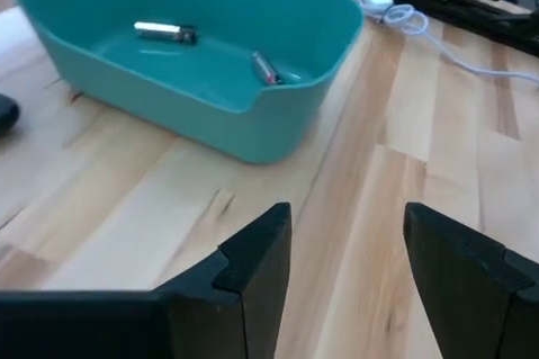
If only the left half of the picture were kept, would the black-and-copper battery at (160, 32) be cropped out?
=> no
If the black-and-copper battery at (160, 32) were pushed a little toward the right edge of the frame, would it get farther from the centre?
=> no
